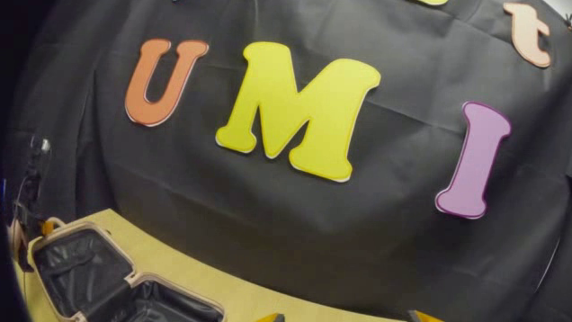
### Range to pixel column 309, row 173, in centimetres? Round it. Digits only.
74

### Range to pixel column 267, row 297, in centimetres? Round it. Digits only.
73

### Range to pixel column 311, row 161, in centimetres? Round it. Digits only.
74

### Range to pixel column 202, row 109, in centimetres? Round it. Digits only.
83

### Range to pixel column 489, row 27, in centimetres? Round it. Digits only.
65

### Range to pixel column 160, row 188, in centimetres? Round it. Digits only.
87

